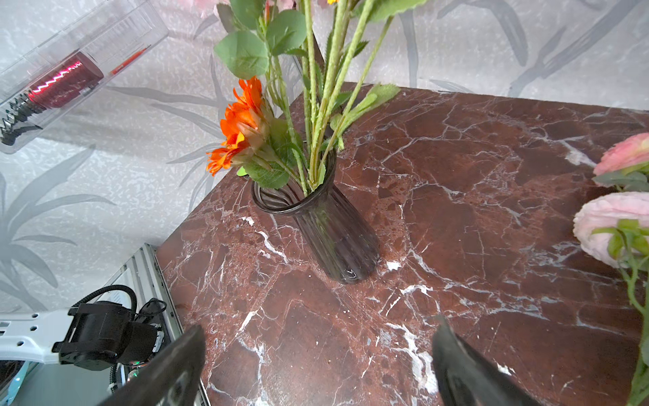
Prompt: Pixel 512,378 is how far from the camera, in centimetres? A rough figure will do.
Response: Approx. 24 centimetres.

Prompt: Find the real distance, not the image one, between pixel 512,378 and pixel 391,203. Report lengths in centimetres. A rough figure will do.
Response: Approx. 25 centimetres.

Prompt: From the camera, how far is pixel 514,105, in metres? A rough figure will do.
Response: Approx. 0.41 metres.

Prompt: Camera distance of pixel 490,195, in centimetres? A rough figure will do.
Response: Approx. 35 centimetres.

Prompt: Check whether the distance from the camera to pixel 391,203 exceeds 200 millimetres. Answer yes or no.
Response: Yes.

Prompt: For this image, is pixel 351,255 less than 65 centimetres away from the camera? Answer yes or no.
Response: Yes.

